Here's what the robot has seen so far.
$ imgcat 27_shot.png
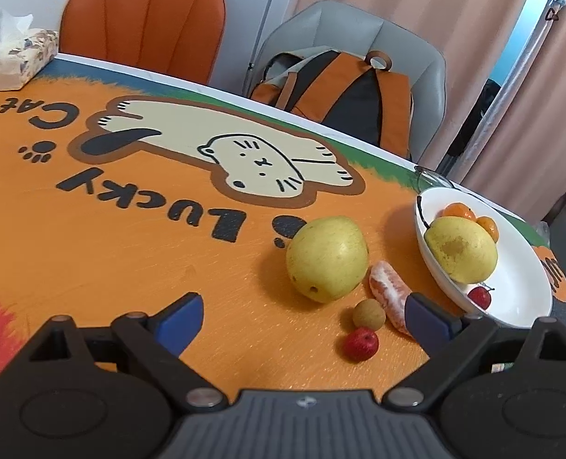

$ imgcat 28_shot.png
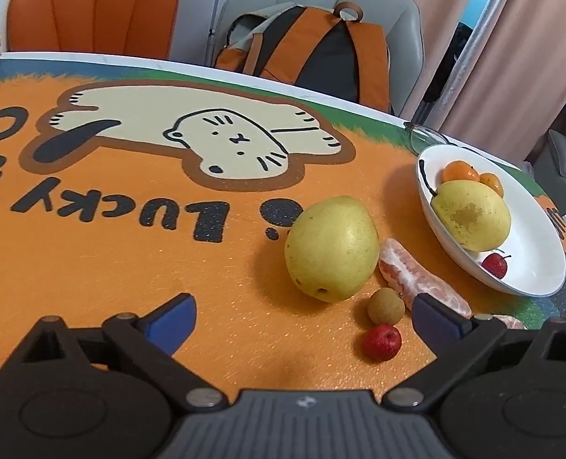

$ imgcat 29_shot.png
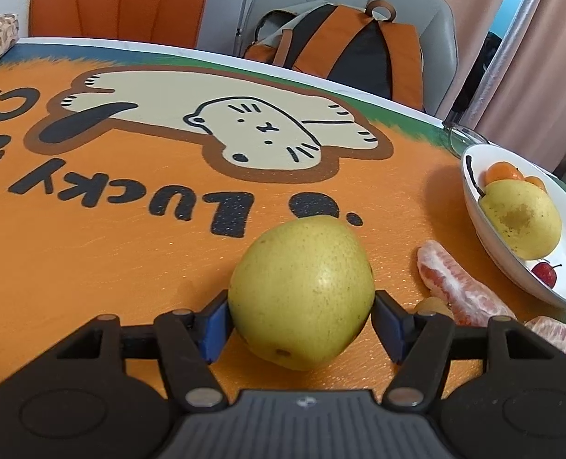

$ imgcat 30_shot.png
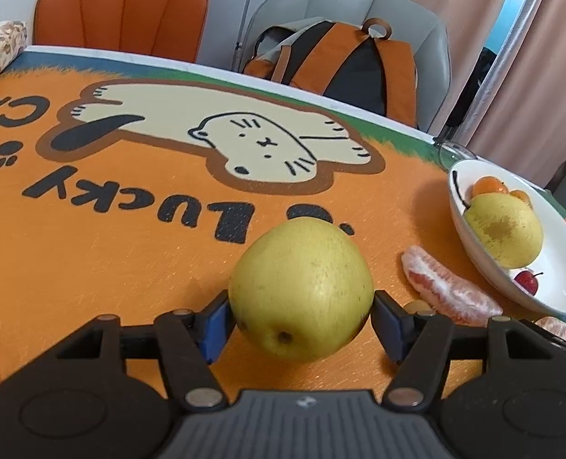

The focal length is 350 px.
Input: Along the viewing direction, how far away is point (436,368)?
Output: ~69 mm
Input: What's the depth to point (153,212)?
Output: ~229 mm
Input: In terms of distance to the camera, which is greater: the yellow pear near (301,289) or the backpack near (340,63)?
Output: The backpack
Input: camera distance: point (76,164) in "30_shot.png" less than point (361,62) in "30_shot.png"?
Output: Yes
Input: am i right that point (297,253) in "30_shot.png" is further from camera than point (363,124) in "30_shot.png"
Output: No
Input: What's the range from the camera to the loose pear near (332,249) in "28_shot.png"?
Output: ~198 mm
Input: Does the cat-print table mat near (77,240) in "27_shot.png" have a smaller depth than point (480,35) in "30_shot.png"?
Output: Yes
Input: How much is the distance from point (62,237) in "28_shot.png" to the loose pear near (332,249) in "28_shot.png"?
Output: ~188 mm
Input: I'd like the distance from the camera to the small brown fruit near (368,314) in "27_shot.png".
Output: ~247 mm
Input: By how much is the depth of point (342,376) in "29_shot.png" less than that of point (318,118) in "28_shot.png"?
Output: 230 mm
